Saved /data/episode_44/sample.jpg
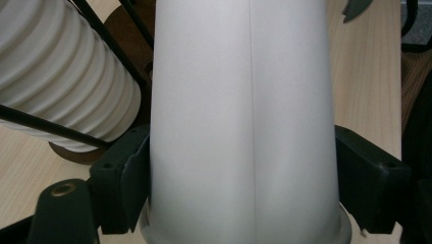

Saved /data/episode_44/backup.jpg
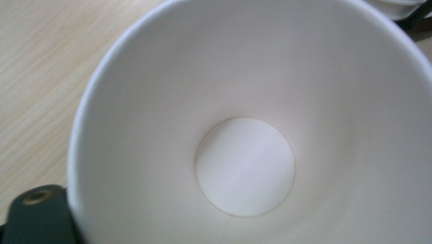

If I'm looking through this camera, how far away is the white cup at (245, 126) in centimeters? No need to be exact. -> approx. 13 centimetres
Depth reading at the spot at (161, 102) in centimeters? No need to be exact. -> approx. 9 centimetres
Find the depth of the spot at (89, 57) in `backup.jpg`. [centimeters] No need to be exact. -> approx. 17 centimetres
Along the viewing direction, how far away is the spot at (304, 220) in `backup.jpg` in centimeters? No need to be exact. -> approx. 9 centimetres
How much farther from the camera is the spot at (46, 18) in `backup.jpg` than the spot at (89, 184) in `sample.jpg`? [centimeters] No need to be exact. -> 12 centimetres
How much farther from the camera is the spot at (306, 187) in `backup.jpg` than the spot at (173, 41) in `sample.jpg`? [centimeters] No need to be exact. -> 4 centimetres
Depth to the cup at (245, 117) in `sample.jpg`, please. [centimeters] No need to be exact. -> approx. 6 centimetres
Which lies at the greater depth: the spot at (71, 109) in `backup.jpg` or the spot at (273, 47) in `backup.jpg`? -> the spot at (71, 109) in `backup.jpg`
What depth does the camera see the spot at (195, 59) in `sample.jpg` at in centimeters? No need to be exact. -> approx. 6 centimetres
